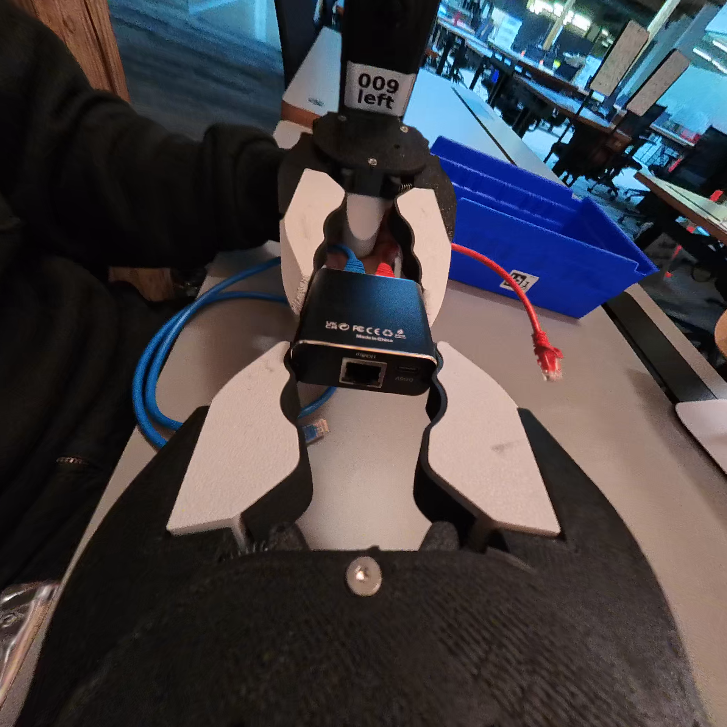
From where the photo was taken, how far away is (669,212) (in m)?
1.618

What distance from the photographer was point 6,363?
18.1cm

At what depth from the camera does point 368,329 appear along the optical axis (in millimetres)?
115

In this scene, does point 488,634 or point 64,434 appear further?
point 64,434

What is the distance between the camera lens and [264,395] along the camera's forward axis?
0.311 ft

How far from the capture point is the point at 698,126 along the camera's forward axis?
403.5 centimetres

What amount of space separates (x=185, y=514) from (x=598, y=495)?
0.290 ft

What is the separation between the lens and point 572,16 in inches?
158.00

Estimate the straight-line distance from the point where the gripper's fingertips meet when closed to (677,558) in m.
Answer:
0.338

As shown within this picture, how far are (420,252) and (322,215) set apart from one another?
0.186 ft

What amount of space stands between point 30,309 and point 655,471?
56.1 cm

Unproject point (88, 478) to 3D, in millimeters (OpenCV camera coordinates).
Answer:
(-193, 81, 213)

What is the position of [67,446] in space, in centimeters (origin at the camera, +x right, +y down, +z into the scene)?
(-20.2, 5.7, 20.8)

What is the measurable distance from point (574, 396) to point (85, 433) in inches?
18.12

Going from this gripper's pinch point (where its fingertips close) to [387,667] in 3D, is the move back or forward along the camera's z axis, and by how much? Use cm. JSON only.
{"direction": "back", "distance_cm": 10.4}

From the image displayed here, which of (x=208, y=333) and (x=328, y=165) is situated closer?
(x=328, y=165)

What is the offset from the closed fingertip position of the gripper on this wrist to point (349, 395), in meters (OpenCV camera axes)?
(-0.012, 0.035, 0.115)

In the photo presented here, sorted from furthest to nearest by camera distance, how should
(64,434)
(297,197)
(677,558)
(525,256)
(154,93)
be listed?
(154,93) > (525,256) > (677,558) > (64,434) > (297,197)

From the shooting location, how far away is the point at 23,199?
0.242m

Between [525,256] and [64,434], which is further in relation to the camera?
[525,256]

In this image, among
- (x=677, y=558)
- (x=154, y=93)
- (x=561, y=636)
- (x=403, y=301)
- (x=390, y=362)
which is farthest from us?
(x=154, y=93)

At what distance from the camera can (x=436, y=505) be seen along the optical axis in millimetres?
74

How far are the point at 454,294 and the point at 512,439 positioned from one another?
1.146 ft

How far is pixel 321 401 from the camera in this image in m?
0.229

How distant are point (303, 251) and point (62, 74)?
0.269 metres

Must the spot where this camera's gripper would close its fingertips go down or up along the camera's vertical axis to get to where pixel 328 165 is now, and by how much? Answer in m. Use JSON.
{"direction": "up", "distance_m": 0.109}

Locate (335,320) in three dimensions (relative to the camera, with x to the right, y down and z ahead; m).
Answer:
(-0.011, -0.016, 0.116)
